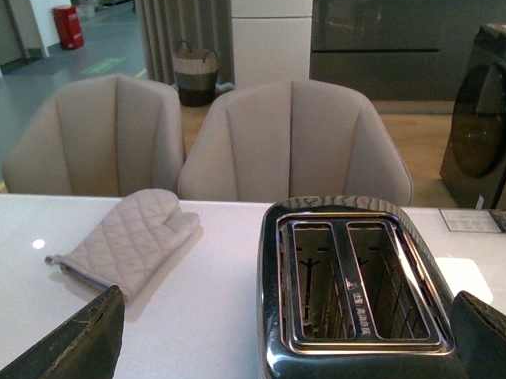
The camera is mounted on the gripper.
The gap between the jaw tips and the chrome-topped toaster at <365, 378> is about 18.6 cm.
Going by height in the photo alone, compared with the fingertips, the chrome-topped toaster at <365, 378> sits lower.
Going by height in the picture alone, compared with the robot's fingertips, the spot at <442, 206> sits higher.
